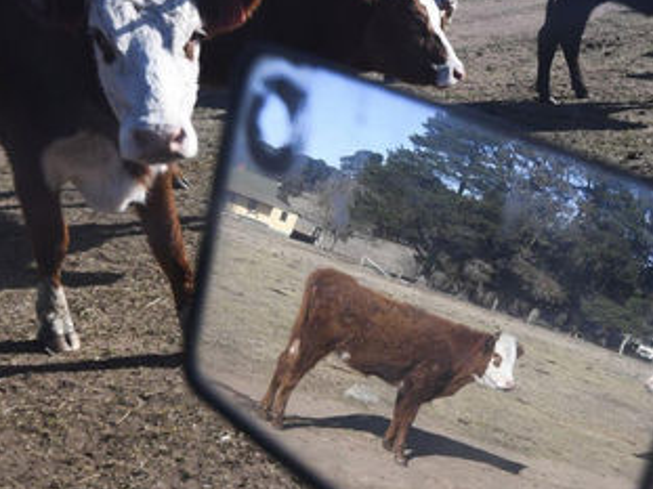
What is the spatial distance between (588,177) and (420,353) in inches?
14.9

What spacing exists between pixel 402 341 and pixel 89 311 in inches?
166

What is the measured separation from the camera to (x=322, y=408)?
160cm

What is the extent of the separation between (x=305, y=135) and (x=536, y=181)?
0.46 meters

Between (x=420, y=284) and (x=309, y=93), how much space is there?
46cm

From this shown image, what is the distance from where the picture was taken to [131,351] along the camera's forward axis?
490cm

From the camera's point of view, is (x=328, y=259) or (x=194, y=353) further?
(x=194, y=353)

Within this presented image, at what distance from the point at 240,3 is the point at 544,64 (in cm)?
702

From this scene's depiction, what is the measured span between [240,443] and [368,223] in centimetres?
267

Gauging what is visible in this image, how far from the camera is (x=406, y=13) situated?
6.24 m

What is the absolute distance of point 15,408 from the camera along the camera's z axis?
4.34 meters

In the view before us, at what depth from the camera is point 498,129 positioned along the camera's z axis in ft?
4.58

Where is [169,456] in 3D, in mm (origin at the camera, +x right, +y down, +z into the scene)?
(-654, 895, 3917)

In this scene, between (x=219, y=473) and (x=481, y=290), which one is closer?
(x=481, y=290)

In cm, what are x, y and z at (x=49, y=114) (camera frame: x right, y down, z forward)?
(-126, -60, 436)

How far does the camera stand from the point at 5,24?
4494mm

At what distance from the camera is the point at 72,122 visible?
4.32 m

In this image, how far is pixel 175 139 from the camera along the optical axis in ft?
12.3

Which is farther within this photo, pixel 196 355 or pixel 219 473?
pixel 219 473

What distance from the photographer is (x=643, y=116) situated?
9.93m

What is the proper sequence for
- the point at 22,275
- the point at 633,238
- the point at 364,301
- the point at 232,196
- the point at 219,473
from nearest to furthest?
1. the point at 633,238
2. the point at 364,301
3. the point at 232,196
4. the point at 219,473
5. the point at 22,275

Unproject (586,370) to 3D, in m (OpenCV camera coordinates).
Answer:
(0.37, 0.18, 1.25)

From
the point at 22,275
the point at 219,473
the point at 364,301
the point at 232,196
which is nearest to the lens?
the point at 364,301
